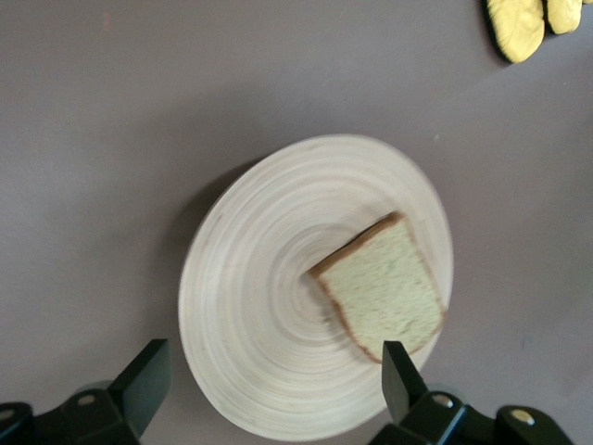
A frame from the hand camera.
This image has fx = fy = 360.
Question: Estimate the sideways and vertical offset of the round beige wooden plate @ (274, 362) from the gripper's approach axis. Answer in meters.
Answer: left 0.015 m, down 0.089 m

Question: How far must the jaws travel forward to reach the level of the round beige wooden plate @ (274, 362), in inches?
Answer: 7.3 in

